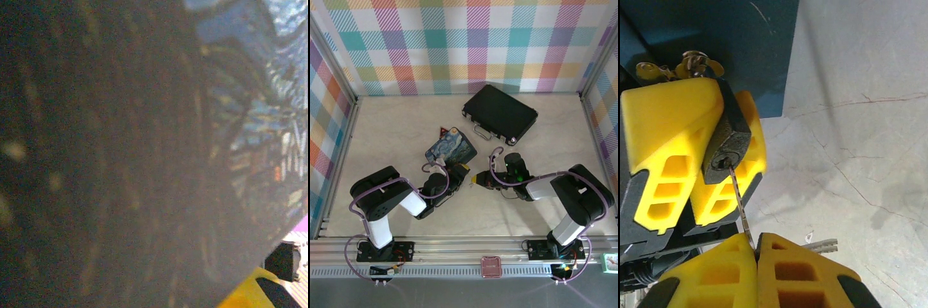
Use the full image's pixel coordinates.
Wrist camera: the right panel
* **estimated depth of point [803, 26]:** 7.1 inches
* **further back: point [653, 210] or point [873, 186]:** point [873, 186]
* **point [865, 168] / point [841, 72] distance:** 2.2 inches
* **depth offset point [865, 168] relative to point [920, 283]:** 1.0 inches
* **point [841, 72] observed depth:** 5.8 inches
* **estimated depth of point [923, 252]:** 4.2 inches
* **straight-line distance point [653, 210] to point [803, 26]:** 6.1 inches
* **line length point [920, 283] to point [923, 252]:** 0.5 inches
